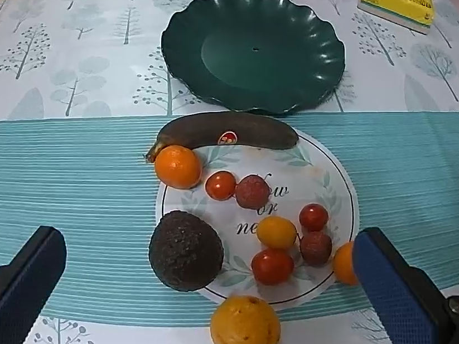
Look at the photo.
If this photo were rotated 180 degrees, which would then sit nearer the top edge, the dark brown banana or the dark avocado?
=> the dark avocado
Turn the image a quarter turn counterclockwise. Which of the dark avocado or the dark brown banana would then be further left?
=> the dark brown banana
